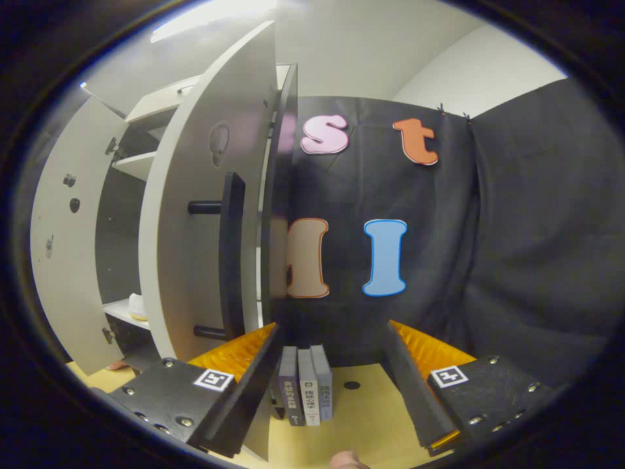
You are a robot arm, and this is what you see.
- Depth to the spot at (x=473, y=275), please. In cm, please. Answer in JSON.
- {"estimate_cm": 69.2}
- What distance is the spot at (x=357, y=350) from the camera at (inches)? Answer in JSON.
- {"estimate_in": 28.1}
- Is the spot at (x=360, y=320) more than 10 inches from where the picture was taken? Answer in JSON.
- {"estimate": true}
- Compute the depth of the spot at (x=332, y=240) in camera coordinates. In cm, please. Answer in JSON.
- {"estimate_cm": 71.6}
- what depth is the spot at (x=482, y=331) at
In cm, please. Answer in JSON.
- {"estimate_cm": 55.3}
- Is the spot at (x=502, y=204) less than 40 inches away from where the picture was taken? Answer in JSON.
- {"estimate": true}
